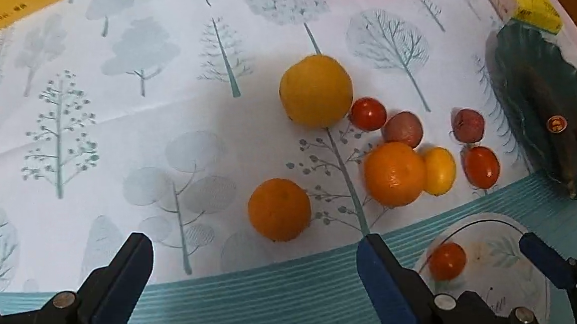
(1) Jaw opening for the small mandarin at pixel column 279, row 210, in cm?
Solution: 4 centimetres
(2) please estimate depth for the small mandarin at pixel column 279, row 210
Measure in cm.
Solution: 18 centimetres
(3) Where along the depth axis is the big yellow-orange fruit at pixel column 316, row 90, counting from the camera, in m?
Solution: 0.20 metres
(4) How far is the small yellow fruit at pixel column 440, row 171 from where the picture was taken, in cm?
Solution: 19 centimetres
